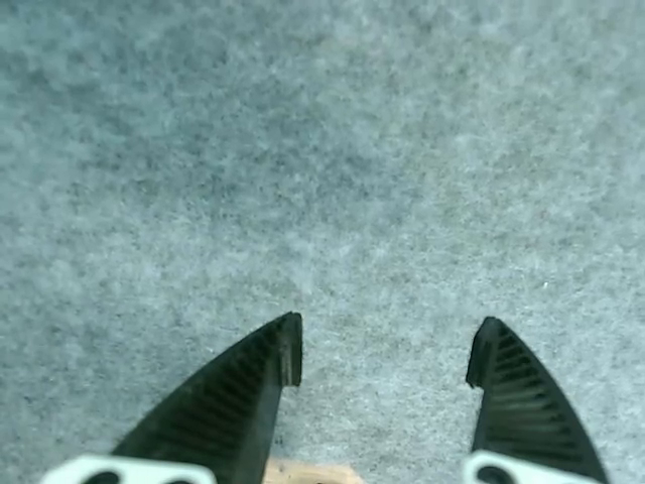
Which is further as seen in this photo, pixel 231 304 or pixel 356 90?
pixel 231 304

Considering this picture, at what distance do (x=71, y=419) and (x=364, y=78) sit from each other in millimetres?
163

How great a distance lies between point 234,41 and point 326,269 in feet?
0.249

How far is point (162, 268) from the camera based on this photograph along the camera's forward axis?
0.155m

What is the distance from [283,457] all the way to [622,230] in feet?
0.483

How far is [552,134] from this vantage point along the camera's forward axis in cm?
14.1

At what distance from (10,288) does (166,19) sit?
4.11 inches

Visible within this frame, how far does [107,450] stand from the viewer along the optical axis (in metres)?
0.176

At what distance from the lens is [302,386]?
16.8cm

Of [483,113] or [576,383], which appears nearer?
[483,113]

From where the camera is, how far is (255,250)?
0.501 ft

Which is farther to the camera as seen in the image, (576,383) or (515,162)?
(576,383)

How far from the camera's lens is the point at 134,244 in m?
0.152

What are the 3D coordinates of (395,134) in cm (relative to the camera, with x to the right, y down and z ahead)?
(1.9, -3.4, 14.1)

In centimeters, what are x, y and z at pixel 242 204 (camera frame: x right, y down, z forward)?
(-3.0, -1.3, 14.8)

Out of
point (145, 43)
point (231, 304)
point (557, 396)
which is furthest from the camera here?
point (231, 304)

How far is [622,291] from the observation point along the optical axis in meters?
0.159

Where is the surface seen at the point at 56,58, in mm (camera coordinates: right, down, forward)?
(-82, -54, 134)

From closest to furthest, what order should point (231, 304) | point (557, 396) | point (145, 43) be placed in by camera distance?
point (557, 396)
point (145, 43)
point (231, 304)

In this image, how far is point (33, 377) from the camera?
0.544ft

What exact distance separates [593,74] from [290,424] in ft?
0.511

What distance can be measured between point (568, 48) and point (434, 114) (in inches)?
1.65

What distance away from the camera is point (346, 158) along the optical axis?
14.4cm
